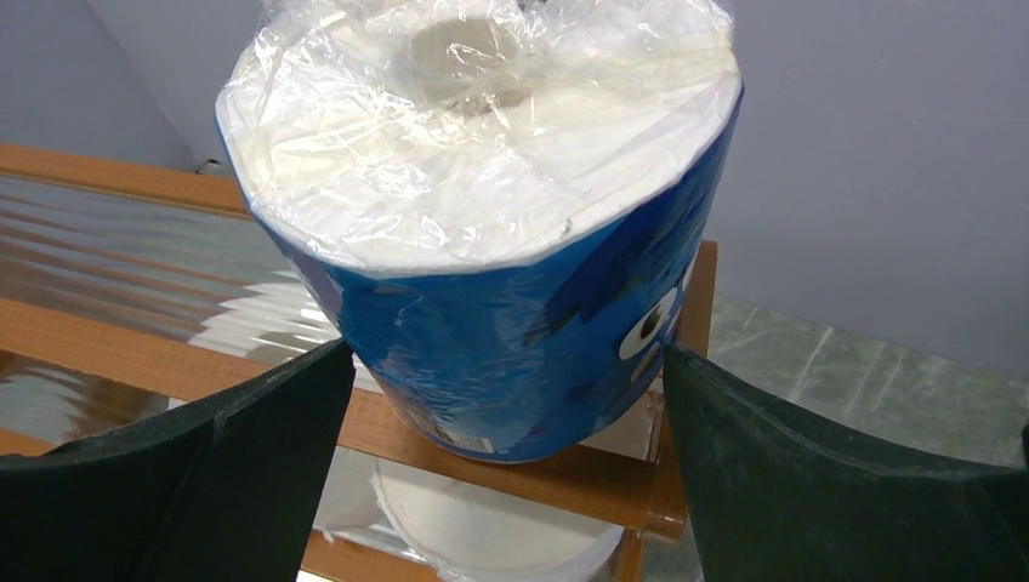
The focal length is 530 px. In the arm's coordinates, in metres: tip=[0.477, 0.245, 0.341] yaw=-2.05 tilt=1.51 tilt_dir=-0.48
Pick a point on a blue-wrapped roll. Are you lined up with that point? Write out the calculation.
Blue-wrapped roll: at (485, 243)
Going straight down, the gripper lands at: (503, 354)
Offset right in the picture ≈ 0.008 m, after correcting for the viewing angle (in raw pixels, the point is left of the landing spot)
Offset up in the picture ≈ -0.022 m, after correcting for the viewing angle (in raw pixels, the point is above the landing spot)
Picture right, in the arm's axes = (cos(yaw), sin(yaw)) = (cos(-2.05), sin(-2.05)) = (-0.461, -0.887)
Picture up, in the arm's axes = (-sin(yaw), cos(yaw)) = (0.887, -0.461)
Move = offset right × picture right + offset up × picture up = 0.008 × (-0.461, -0.887) + (-0.022) × (0.887, -0.461) = (-0.023, 0.003) m
New position = tip + move = (0.477, 0.245) + (-0.023, 0.003) = (0.454, 0.248) m
Length of the move = √((-0.023)² + 0.003²) = 0.023 m
Lined up (within 0.02 m)? 0.023 ≥ 0.02, so no
